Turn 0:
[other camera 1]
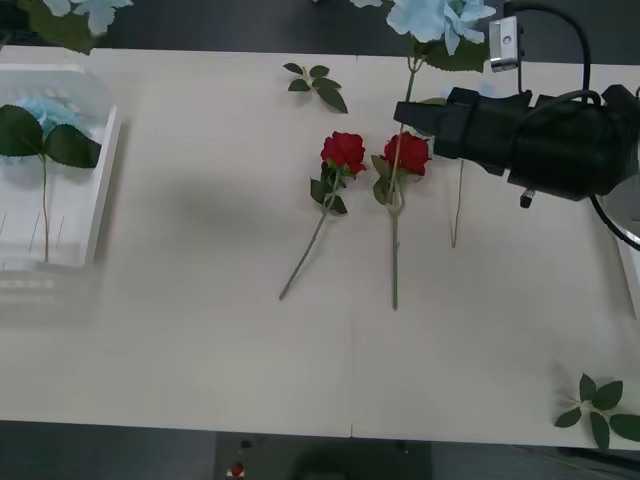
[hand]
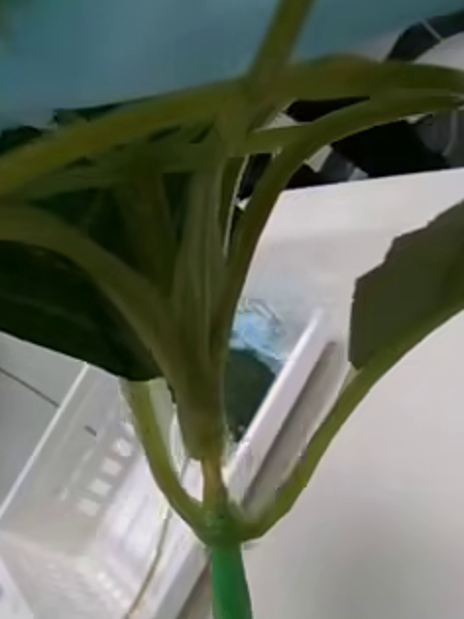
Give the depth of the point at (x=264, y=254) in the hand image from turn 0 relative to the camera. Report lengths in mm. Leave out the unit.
921

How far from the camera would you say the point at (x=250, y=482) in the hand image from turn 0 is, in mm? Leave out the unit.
653

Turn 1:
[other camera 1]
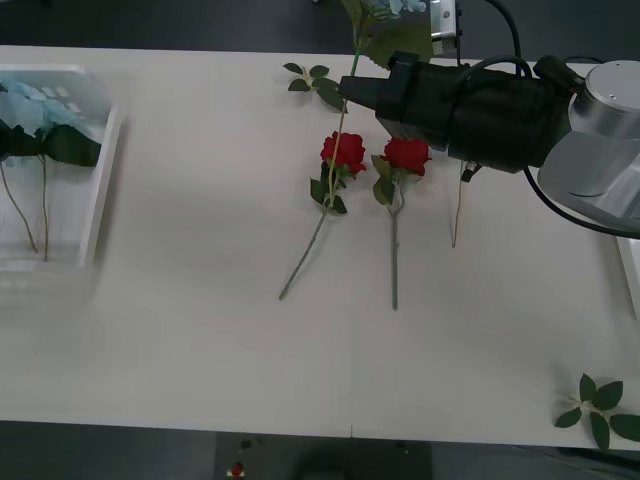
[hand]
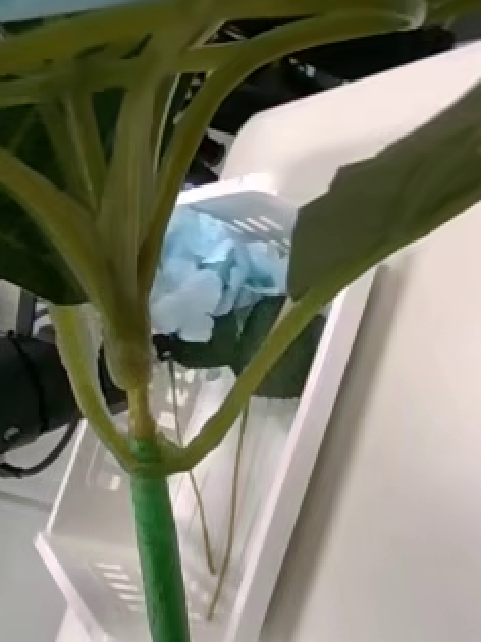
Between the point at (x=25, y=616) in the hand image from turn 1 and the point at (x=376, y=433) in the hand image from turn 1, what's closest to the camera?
point at (x=376, y=433) in the hand image from turn 1

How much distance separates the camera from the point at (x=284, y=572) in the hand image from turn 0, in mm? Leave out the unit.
575

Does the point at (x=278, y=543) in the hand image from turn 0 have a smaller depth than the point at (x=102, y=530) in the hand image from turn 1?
Yes.

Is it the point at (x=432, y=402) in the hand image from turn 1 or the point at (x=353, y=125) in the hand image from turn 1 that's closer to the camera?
point at (x=432, y=402) in the hand image from turn 1

